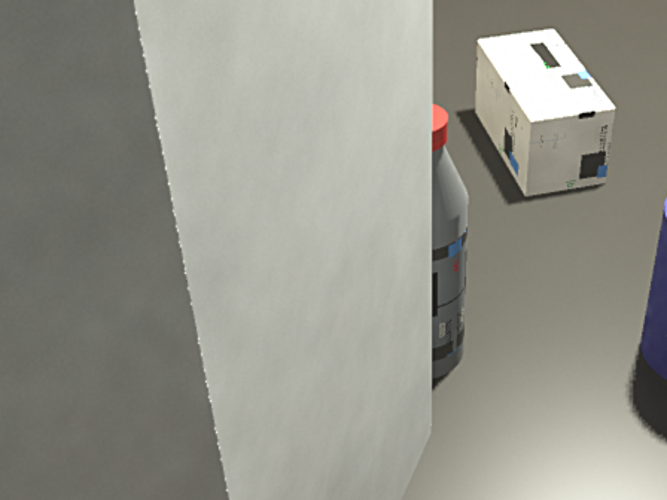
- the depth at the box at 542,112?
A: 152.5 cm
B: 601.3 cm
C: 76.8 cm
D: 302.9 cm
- C
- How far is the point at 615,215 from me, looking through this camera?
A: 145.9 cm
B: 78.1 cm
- B
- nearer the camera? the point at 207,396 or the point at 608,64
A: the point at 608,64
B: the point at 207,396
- B
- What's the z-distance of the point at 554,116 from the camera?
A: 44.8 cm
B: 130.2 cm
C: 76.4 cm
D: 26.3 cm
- C
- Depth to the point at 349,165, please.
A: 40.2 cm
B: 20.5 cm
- A
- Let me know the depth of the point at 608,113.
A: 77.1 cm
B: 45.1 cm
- A
